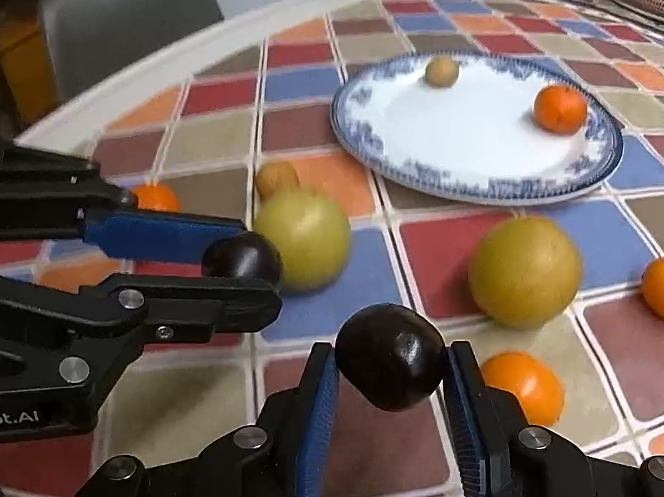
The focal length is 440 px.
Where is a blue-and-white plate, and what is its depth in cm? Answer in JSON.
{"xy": [469, 142], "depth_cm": 30.0}
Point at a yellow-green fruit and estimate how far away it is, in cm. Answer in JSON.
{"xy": [525, 268], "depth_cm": 17.2}
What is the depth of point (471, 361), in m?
0.104
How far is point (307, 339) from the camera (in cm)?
19.4
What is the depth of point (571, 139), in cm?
30.4
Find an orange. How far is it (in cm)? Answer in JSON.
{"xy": [513, 371], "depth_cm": 15.4}
